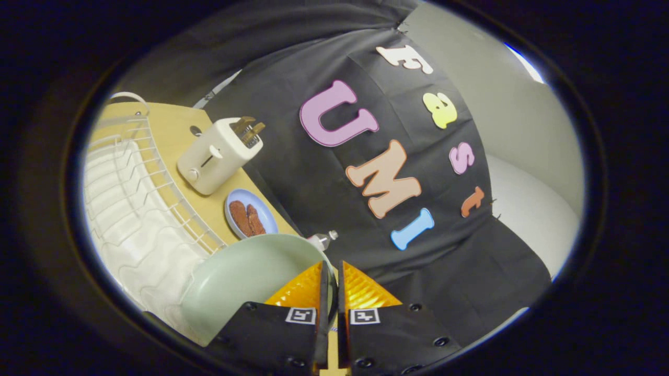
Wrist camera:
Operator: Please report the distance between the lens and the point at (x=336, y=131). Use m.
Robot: approximately 0.701 m
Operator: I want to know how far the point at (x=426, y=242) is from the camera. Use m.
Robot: approximately 0.952 m
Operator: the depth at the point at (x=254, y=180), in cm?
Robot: approximately 72.9 cm
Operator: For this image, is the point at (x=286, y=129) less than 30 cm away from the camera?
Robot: no
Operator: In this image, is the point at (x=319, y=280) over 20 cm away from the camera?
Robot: no
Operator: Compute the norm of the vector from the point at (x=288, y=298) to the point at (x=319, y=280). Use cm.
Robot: approximately 3.0 cm
